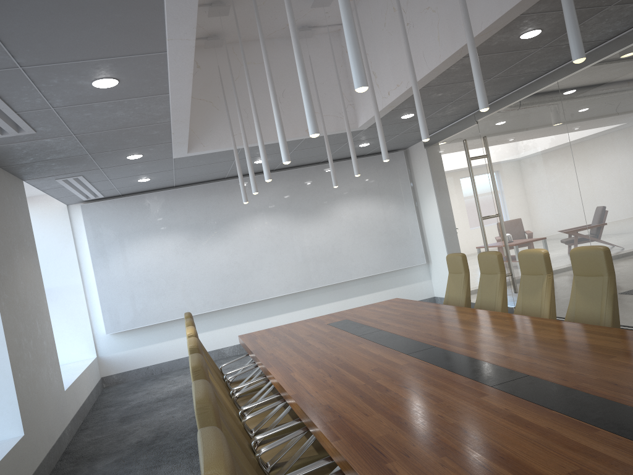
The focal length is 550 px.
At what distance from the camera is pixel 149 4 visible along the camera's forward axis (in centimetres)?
327

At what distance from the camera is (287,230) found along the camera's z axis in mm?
11109

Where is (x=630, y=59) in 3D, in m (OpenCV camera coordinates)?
(3.48, -1.97, 6.07)

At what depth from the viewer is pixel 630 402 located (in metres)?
2.57

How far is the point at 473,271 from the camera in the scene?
10187mm

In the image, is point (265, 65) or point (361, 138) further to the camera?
point (361, 138)

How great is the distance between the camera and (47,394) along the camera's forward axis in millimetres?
6564

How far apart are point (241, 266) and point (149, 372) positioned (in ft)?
8.74

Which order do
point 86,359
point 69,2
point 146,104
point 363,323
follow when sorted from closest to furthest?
point 69,2 → point 146,104 → point 363,323 → point 86,359

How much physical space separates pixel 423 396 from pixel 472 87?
517cm

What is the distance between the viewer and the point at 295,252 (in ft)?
36.5

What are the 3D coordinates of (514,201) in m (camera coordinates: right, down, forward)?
(3.10, -0.57, 8.60)

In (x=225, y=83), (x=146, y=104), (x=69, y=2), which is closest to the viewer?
(x=69, y=2)

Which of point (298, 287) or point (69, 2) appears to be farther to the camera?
point (298, 287)

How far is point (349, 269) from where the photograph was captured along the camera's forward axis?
37.3 feet

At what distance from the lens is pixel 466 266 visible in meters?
6.96

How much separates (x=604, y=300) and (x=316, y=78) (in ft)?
17.4

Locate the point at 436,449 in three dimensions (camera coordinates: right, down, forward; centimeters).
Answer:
(54, 96, 248)

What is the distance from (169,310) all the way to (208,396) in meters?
8.57

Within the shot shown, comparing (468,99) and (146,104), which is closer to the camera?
(146,104)

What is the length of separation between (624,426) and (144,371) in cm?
953

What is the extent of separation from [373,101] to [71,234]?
6889mm

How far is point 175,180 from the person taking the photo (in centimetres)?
1003
